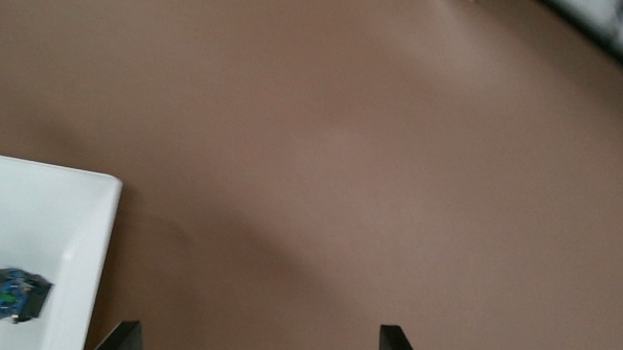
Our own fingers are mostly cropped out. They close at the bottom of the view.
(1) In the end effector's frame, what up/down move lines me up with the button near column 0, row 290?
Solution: 1.8 inches down
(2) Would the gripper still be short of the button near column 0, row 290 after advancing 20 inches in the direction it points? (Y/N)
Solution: N
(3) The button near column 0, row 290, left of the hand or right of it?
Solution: Left
